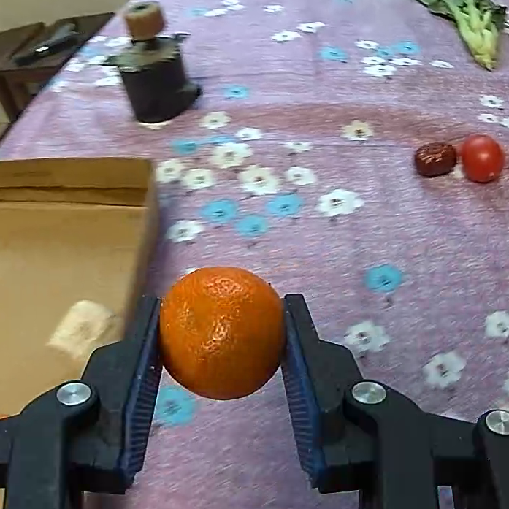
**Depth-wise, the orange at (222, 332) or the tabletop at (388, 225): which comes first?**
The orange, it seems.

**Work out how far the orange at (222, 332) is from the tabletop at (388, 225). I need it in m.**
approx 0.187m

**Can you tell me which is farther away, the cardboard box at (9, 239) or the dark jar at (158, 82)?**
The dark jar sits farther back.

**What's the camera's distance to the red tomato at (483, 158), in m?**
Roughly 0.248m.

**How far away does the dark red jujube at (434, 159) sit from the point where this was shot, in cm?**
Its depth is about 26.6cm.

